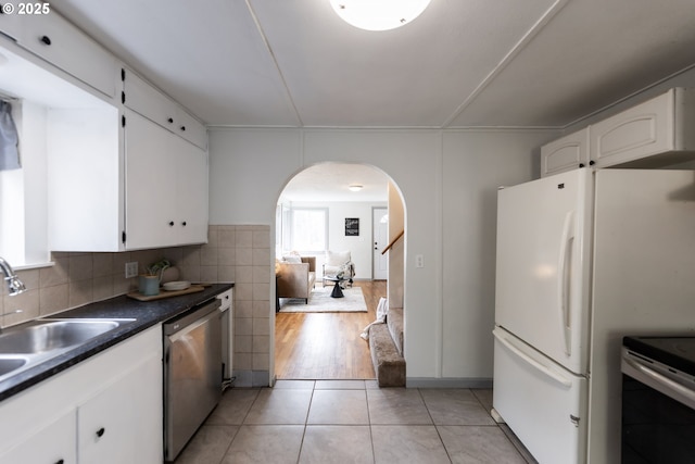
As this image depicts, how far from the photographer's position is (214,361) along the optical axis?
2.17 metres

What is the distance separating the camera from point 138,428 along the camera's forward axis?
4.86ft

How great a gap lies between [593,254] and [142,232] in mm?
2409

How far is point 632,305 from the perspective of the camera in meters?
1.43

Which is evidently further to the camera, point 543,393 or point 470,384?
point 470,384

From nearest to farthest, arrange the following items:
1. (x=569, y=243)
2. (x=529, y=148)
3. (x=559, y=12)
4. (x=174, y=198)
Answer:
1. (x=559, y=12)
2. (x=569, y=243)
3. (x=174, y=198)
4. (x=529, y=148)

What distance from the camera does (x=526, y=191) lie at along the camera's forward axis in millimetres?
1857

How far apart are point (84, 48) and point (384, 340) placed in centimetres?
299

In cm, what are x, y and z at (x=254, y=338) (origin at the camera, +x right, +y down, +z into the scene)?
(-79, 91, 259)

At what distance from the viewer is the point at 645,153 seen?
1.52m

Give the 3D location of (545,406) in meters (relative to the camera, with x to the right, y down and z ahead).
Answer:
(1.07, 0.95, 1.65)

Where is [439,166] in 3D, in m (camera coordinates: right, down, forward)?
(0.79, -0.56, 2.61)

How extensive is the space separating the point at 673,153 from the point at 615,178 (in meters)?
0.35

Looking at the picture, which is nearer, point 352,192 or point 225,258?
point 225,258

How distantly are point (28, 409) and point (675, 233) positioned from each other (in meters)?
2.64

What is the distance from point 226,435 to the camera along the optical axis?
200 centimetres

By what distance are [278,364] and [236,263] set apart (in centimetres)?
118

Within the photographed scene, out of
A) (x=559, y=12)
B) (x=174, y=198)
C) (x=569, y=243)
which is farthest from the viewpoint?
(x=174, y=198)

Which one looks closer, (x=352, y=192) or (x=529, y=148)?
(x=529, y=148)

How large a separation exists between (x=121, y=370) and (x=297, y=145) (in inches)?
75.8

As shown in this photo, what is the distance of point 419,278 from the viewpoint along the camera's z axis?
2.62 meters

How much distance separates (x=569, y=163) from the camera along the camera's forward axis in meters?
2.05

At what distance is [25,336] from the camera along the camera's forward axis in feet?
4.64
